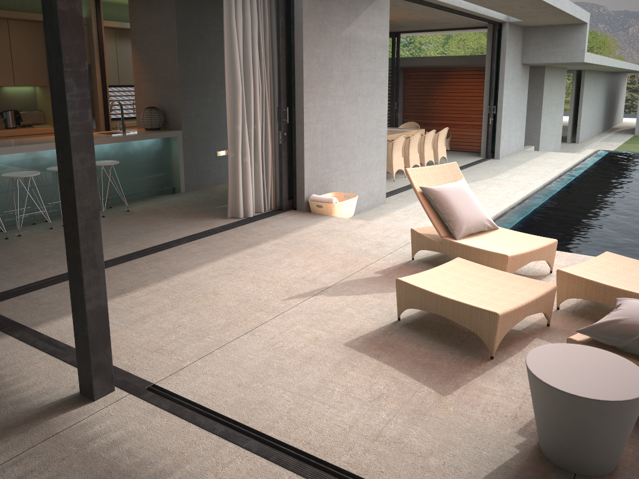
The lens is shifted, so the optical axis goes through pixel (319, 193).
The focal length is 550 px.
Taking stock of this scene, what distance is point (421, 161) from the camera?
11751 millimetres

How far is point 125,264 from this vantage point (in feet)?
16.1

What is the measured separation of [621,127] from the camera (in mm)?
31193

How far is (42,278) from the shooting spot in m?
4.52

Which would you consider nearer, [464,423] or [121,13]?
[464,423]

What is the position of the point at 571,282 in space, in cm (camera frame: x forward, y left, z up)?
(378, -173, -61)

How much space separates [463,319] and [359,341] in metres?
0.65

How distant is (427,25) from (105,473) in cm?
1326

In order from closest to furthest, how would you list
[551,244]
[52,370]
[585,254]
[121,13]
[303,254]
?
[52,370] < [551,244] < [303,254] < [585,254] < [121,13]

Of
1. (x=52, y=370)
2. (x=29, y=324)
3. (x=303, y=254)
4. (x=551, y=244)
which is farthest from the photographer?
(x=303, y=254)

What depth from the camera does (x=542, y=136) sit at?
17230 millimetres

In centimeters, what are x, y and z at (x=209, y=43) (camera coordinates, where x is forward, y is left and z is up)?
(817, 162, 222)

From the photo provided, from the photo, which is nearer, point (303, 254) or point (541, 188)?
point (303, 254)

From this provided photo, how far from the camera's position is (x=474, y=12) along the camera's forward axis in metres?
11.2

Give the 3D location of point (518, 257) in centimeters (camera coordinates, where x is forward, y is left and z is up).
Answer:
(427, -154, -50)

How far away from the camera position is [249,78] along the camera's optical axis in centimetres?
634

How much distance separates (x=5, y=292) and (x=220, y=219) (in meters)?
2.58

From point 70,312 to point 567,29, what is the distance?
13.4 m

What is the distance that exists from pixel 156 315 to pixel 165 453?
5.08 ft

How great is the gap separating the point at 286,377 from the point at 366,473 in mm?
848

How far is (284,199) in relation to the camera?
685cm

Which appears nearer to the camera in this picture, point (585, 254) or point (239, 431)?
point (239, 431)

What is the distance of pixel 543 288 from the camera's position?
353cm
